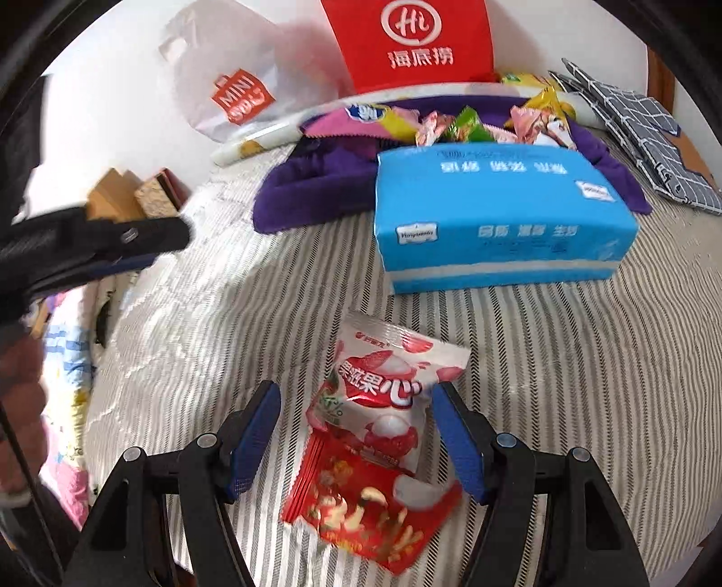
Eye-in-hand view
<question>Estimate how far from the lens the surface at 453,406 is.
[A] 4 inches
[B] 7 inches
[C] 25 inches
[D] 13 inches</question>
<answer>A</answer>
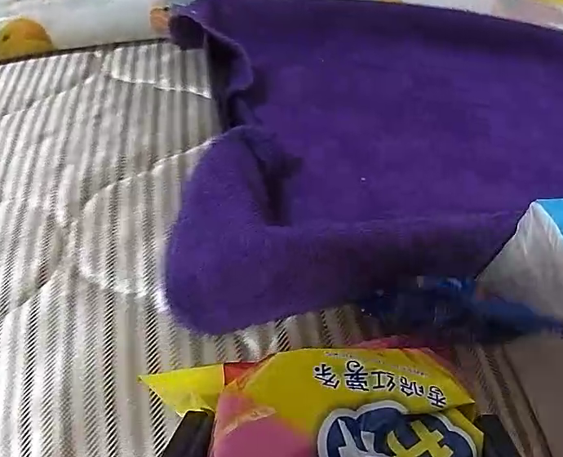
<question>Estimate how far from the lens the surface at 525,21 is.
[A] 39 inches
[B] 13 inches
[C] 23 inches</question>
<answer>B</answer>
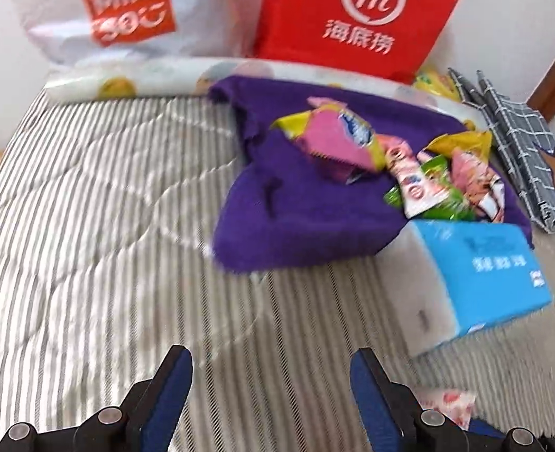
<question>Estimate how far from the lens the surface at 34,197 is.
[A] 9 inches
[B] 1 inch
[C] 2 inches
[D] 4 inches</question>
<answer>A</answer>
